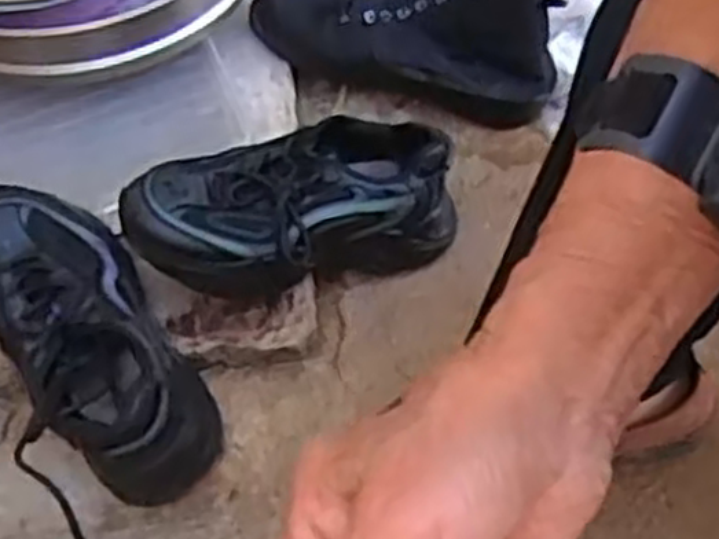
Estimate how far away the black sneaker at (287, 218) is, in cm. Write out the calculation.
Opposite edges: (121, 233), (448, 172)
Real size across the view ≈ 24.9 cm
Size in the image = √((448 − 121)² + (233 − 172)²) = 333 px
Focal length ≈ 1060 px
Distance = focal length × real size ÷ size in the image = 1060 × 24.9 ÷ 333 = 79.3 cm
